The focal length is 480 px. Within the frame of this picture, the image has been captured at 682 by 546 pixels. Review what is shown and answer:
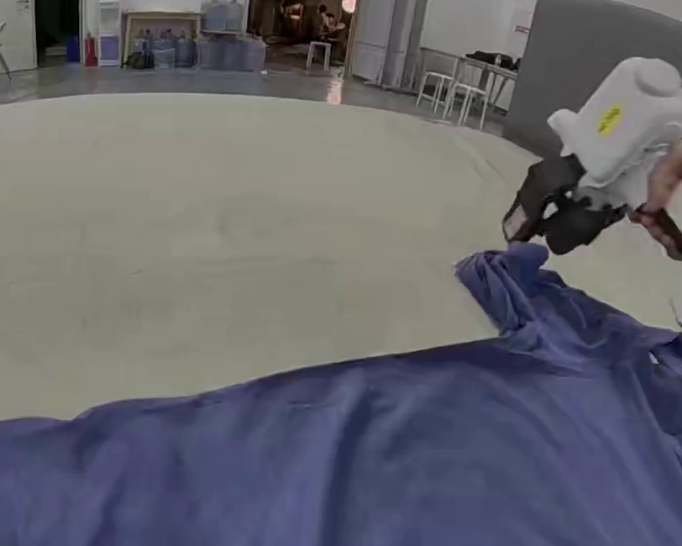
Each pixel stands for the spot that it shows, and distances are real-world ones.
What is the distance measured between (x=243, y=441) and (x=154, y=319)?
152 mm

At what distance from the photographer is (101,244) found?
1.521ft

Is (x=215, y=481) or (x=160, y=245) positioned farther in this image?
(x=160, y=245)

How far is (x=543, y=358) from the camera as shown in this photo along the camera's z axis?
18.30 inches

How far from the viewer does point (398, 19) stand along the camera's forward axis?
5.515 metres

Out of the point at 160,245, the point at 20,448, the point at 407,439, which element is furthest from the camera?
the point at 160,245

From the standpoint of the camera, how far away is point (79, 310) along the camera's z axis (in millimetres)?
362

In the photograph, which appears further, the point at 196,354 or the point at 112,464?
the point at 196,354

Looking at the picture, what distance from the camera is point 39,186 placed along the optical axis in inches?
23.05

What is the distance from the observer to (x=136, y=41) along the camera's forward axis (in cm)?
562.2

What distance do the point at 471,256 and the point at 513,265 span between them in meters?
0.099

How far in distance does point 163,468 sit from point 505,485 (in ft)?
0.780

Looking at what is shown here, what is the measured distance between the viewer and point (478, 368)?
1.352ft

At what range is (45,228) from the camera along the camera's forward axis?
478 millimetres

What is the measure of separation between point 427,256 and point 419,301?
0.398 feet

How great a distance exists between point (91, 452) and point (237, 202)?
0.434 m

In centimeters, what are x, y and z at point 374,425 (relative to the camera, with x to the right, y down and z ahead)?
(2.5, 10.3, 31.8)

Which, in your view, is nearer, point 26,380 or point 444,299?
point 26,380

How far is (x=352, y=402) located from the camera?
1.053 feet

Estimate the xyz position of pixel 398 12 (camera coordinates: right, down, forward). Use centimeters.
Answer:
(82.7, -318.3, 545.4)

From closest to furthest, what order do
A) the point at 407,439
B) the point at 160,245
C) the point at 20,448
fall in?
the point at 20,448 < the point at 407,439 < the point at 160,245

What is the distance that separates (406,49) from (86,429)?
20.694ft

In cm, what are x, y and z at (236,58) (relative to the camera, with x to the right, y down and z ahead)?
(-117.5, -285.0, 590.2)
